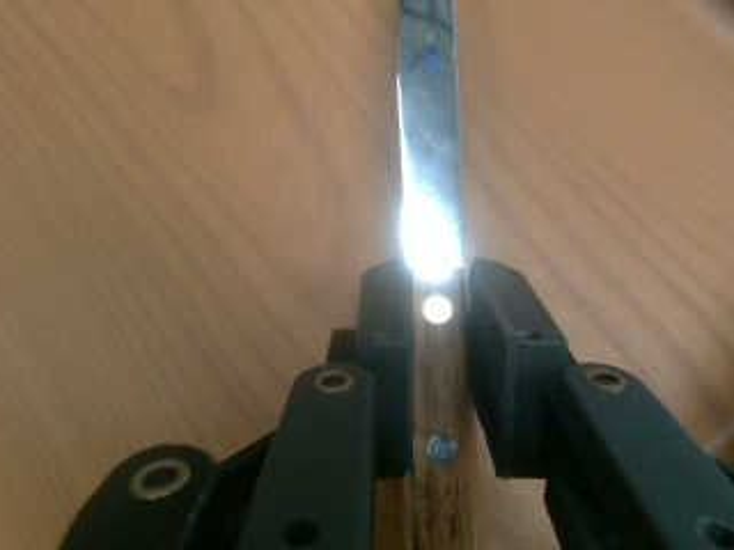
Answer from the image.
- the point at column 615, row 118 depth (from camera): 5 in.
- more remote of the point at column 285, row 95 and the point at column 712, row 273: The point at column 285, row 95.
- how much farther the point at column 329, row 244 is than the point at column 478, row 319: 2 in.
- 3D dist the point at column 329, row 244 to the point at column 712, row 273: 4 in.
